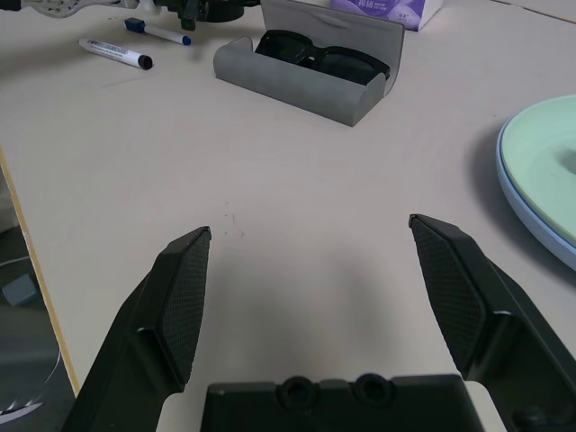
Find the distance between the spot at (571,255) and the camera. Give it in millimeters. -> 179 millimeters
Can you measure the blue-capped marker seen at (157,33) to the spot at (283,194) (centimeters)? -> 29 centimeters
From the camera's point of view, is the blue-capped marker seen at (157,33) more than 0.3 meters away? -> yes
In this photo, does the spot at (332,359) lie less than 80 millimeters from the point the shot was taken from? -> no
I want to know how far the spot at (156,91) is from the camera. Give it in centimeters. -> 32 centimeters
